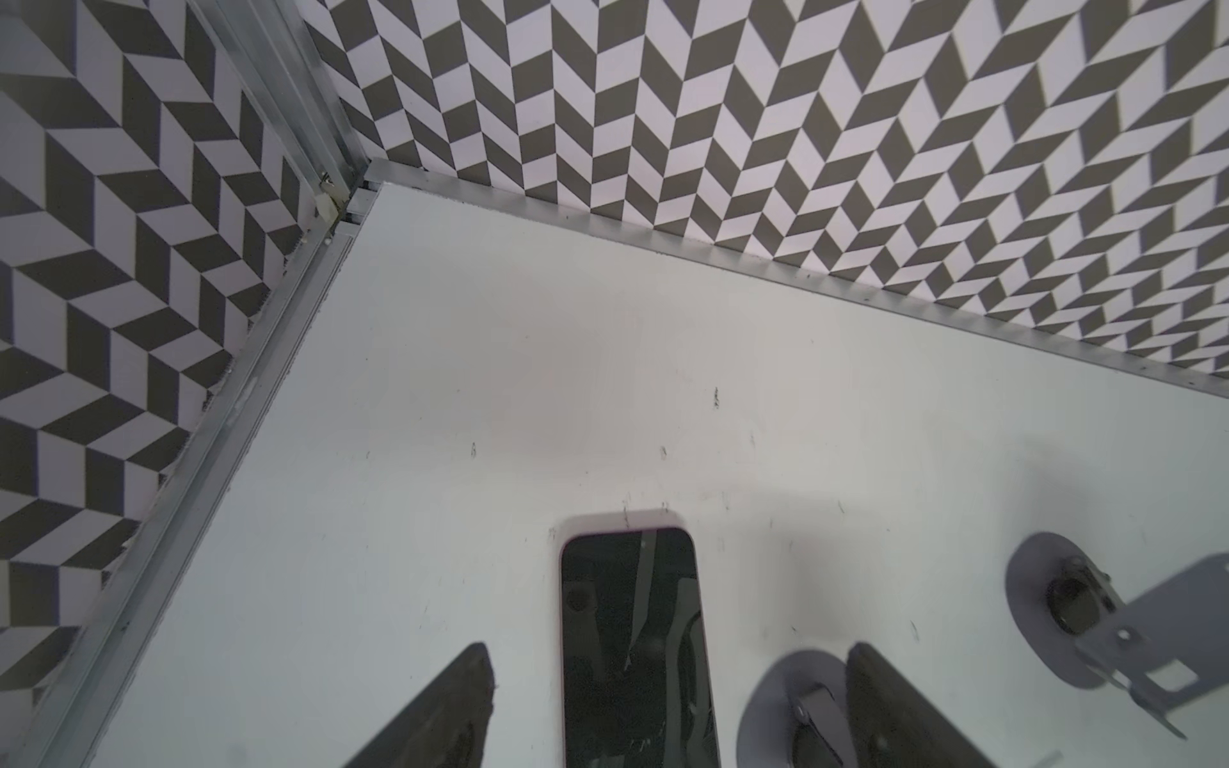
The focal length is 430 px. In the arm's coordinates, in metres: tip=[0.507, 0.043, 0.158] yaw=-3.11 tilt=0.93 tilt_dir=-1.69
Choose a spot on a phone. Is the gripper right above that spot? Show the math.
Phone: pixel (632, 632)
Spot straight below the gripper: (594, 639)
Offset right in the picture ≈ 0.019 m
Offset up in the picture ≈ 0.003 m
Picture right, in the arm's axes = (cos(yaw), sin(yaw)) = (cos(-3.11), sin(-3.11)) = (-1.000, -0.032)
Picture up, in the arm's axes = (-sin(yaw), cos(yaw)) = (0.032, -1.000)
Move = offset right × picture right + offset up × picture up = 0.019 × (-1.000, -0.032) + 0.003 × (0.032, -1.000) = (-0.019, -0.004) m
Goal = tip + move = (0.507, 0.043) + (-0.019, -0.004) = (0.488, 0.039) m
Length of the move = √((-0.019)² + (-0.004)²) = 0.019 m
Lined up (within 0.02 m)? 0.019 < 0.02, so yes
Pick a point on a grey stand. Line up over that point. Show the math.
Grey stand: pixel (768, 691)
Spot straight below the gripper: (594, 639)
Offset right in the picture ≈ 0.093 m
Offset up in the picture ≈ -0.024 m
Picture right, in the arm's axes = (cos(yaw), sin(yaw)) = (cos(-3.11), sin(-3.11)) = (-1.000, -0.032)
Picture up, in the arm's axes = (-sin(yaw), cos(yaw)) = (0.032, -1.000)
Move = offset right × picture right + offset up × picture up = 0.093 × (-1.000, -0.032) + (-0.024) × (0.032, -1.000) = (-0.094, 0.021) m
Goal = tip + move = (0.507, 0.043) + (-0.094, 0.021) = (0.413, 0.064) m
Length of the move = √((-0.094)² + 0.021²) = 0.096 m
Lined up already (within 0.02 m)? 0.096 ≥ 0.02, so no
